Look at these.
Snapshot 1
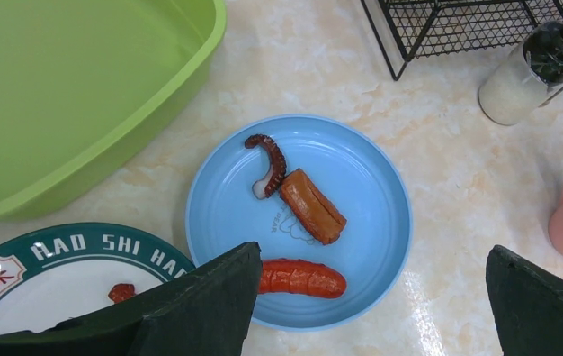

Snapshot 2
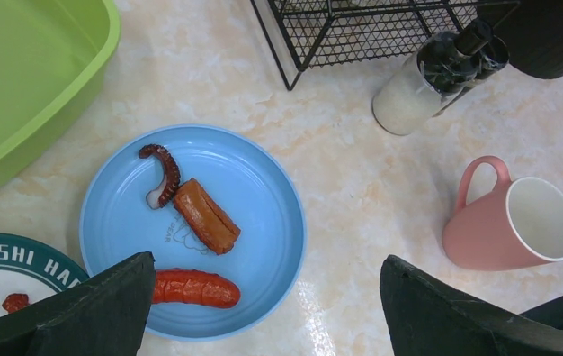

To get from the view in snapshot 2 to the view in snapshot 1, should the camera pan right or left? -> left
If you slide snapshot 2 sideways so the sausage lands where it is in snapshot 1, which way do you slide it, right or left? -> right
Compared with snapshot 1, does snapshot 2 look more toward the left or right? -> right
